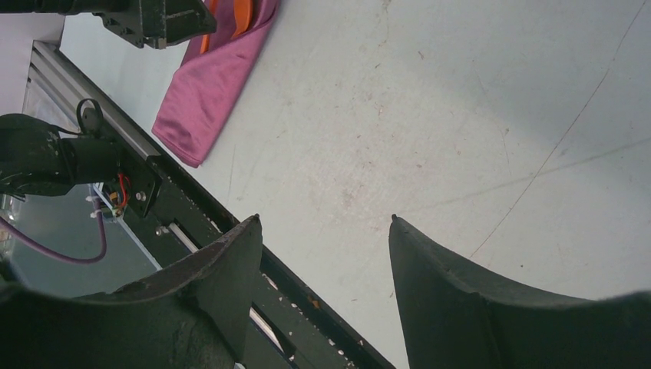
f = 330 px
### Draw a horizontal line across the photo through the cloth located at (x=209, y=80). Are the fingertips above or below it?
The fingertips appear below the cloth located at (x=209, y=80) in the photo.

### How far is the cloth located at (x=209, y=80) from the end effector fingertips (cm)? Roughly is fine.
Distance is 27 centimeters.

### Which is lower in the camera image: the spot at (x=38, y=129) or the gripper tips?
In the camera image, the gripper tips appear lower than the spot at (x=38, y=129).

